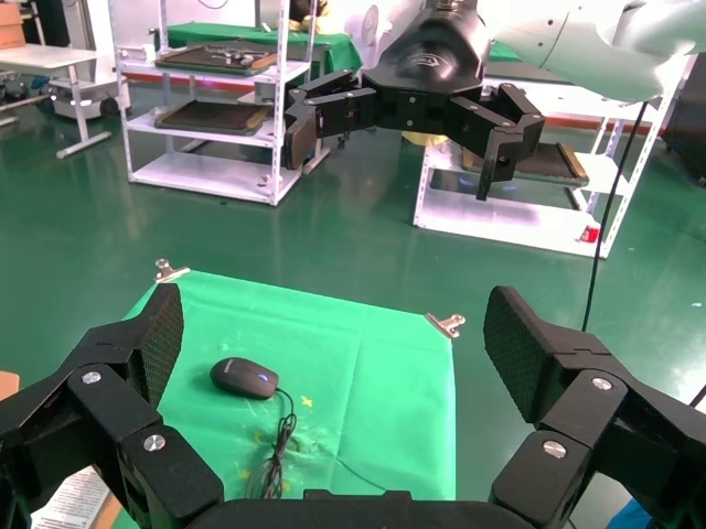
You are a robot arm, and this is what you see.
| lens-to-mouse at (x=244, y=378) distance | 27.7 in. |
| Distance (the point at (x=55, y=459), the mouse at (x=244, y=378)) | 24.9 in. |
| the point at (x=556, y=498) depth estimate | 3.1 in. |
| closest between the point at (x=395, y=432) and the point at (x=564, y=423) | The point at (x=564, y=423). |
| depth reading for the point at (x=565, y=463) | 3.4 in. |
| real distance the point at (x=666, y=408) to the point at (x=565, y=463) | 1.4 in. |
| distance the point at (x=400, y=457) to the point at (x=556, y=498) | 24.7 in. |
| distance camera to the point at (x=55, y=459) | 3.7 in. |
